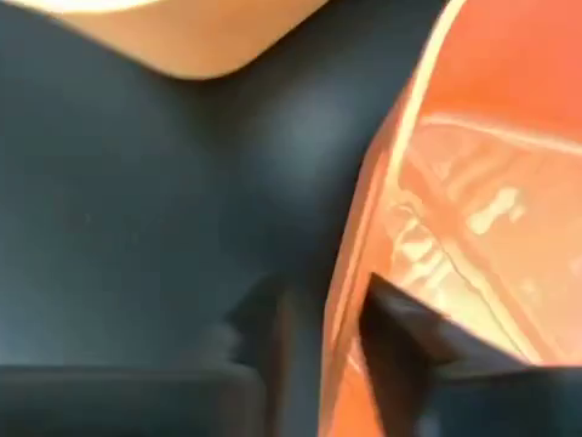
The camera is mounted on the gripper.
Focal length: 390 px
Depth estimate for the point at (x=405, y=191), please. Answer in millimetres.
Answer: ~186 mm.
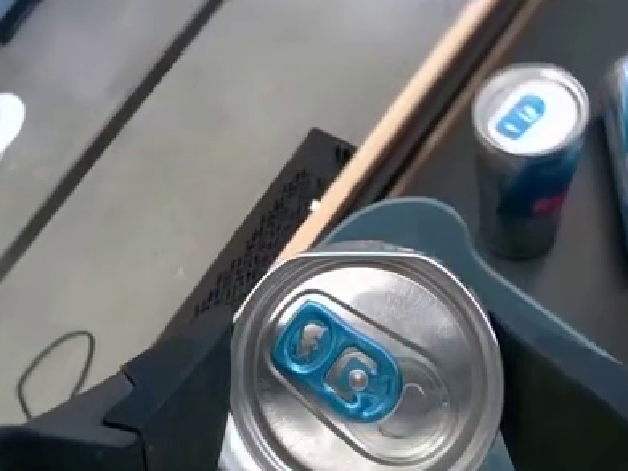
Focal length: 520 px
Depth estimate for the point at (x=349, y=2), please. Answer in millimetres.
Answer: ~1657 mm.
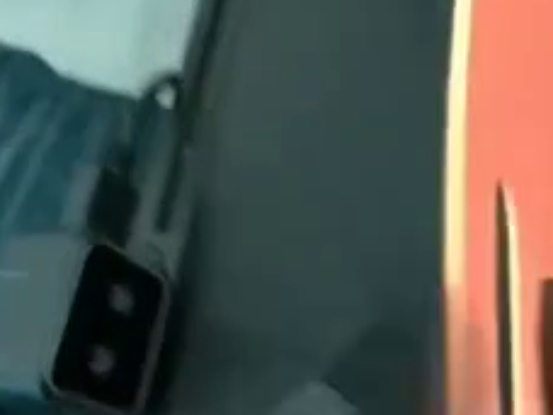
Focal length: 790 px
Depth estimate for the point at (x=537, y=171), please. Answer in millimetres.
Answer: ~152 mm.
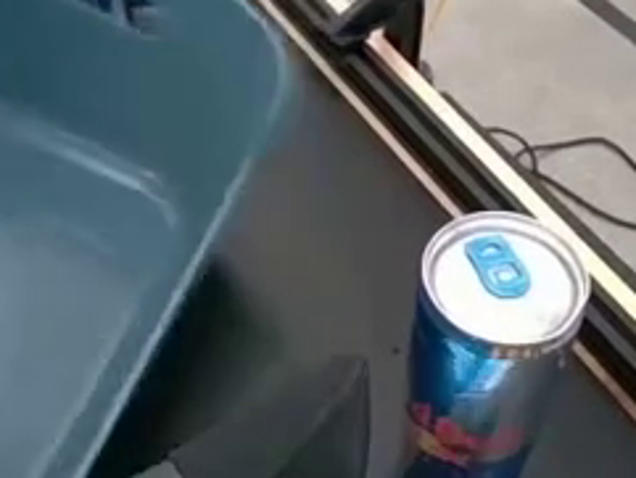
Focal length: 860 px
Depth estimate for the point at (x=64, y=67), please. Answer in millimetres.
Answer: ~415 mm.
